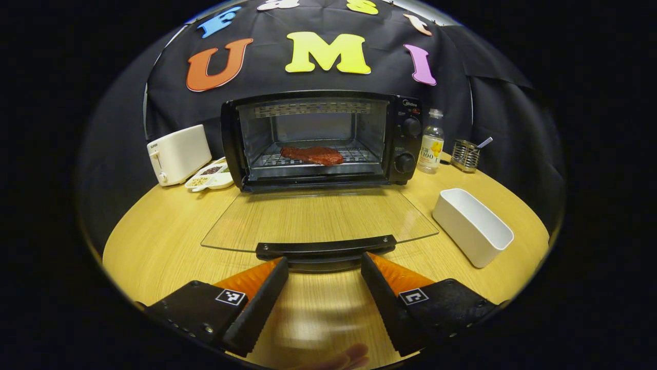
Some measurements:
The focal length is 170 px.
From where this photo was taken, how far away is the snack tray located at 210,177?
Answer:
~323 millimetres.
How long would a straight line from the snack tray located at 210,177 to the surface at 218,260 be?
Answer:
~269 millimetres.
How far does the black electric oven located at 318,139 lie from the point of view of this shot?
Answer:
~427 millimetres.
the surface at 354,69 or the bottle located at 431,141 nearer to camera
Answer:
The bottle located at 431,141.
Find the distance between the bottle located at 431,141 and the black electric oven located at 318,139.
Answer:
~291 millimetres.
